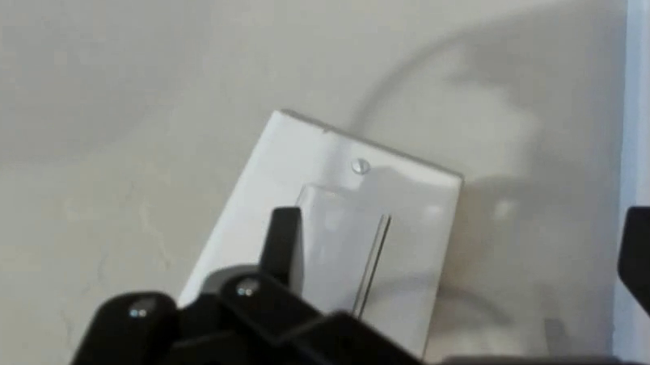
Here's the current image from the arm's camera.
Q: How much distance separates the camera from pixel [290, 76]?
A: Depth: 25.2 centimetres.
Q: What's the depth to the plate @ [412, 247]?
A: Roughly 21.2 centimetres from the viewpoint.
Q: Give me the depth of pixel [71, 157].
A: The camera is 21.6 centimetres from pixel [71, 157].
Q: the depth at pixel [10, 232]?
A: It's roughly 19.9 centimetres from the lens.
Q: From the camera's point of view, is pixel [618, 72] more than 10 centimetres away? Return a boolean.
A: true
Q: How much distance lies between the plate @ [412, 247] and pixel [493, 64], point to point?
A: approx 11.4 centimetres
